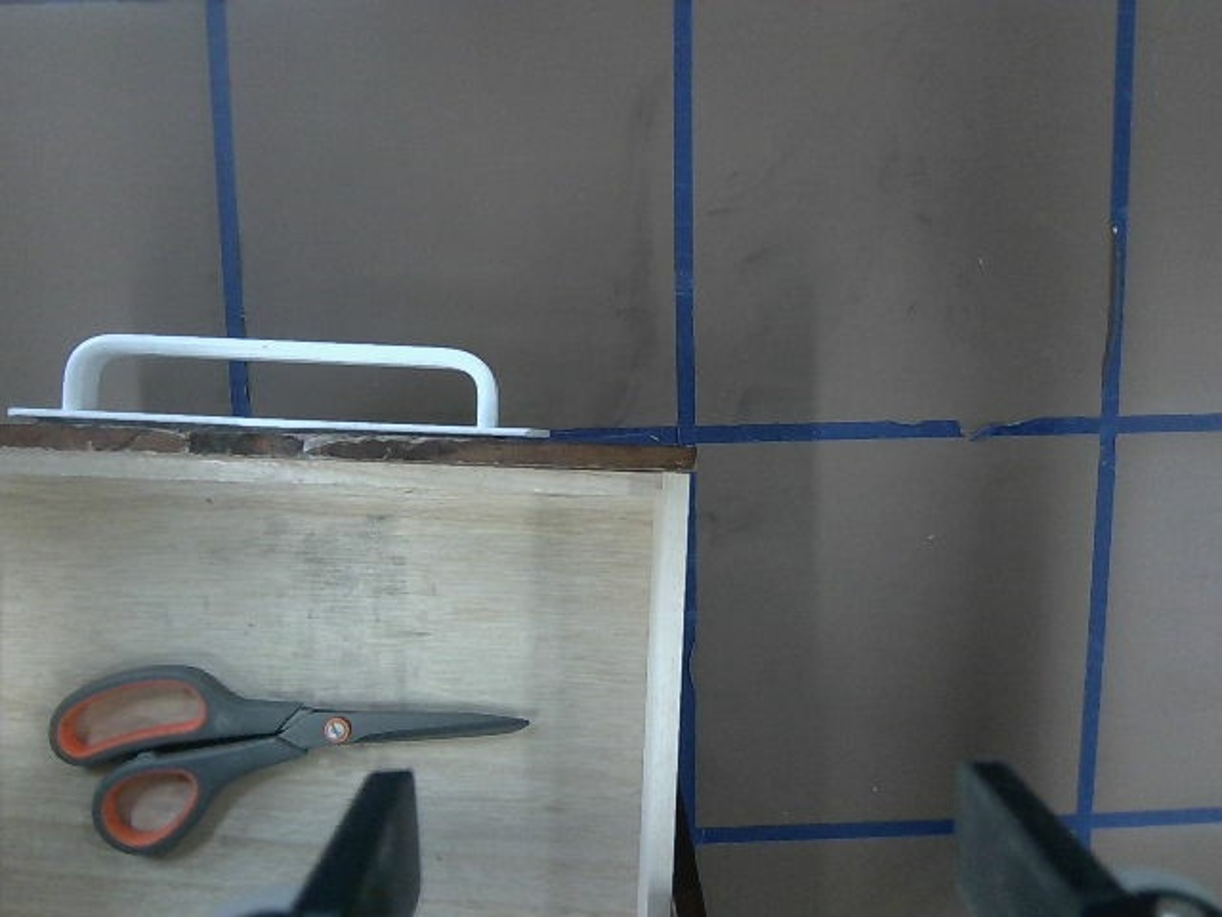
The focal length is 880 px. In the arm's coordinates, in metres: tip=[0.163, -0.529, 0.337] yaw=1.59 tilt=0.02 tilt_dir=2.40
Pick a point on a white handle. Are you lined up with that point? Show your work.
White handle: pixel (83, 373)
Spot straight below the gripper: (637, 554)
Error right in the image ≈ -0.212 m
Error up in the image ≈ 0.081 m
Image right, in the arm's axes = (cos(yaw), sin(yaw)) = (cos(1.59), sin(1.59)) = (-0.019, 1.000)
Image up, in the arm's axes = (-sin(yaw), cos(yaw)) = (-1.000, -0.019)
Move = error right × image right + error up × image up = -0.212 × (-0.019, 1.000) + 0.081 × (-1.000, -0.019) = (-0.077, -0.214) m
Goal = tip + move = (0.163, -0.529) + (-0.077, -0.214) = (0.086, -0.743) m
Length of the move = √((-0.077)² + (-0.214)²) = 0.227 m
Lined up (within 0.02 m)? 0.227 ≥ 0.02, so no
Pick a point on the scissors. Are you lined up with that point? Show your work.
Scissors: pixel (214, 734)
Spot straight below the gripper: (637, 554)
Error right in the image ≈ -0.180 m
Error up in the image ≈ -0.072 m
Image right, in the arm's axes = (cos(yaw), sin(yaw)) = (cos(1.59), sin(1.59)) = (-0.019, 1.000)
Image up, in the arm's axes = (-sin(yaw), cos(yaw)) = (-1.000, -0.019)
Move = error right × image right + error up × image up = -0.180 × (-0.019, 1.000) + (-0.072) × (-1.000, -0.019) = (0.075, -0.179) m
Goal = tip + move = (0.163, -0.529) + (0.075, -0.179) = (0.238, -0.708) m
Length of the move = √(0.075² + (-0.179)²) = 0.194 m
Lined up (within 0.02 m)? 0.194 ≥ 0.02, so no
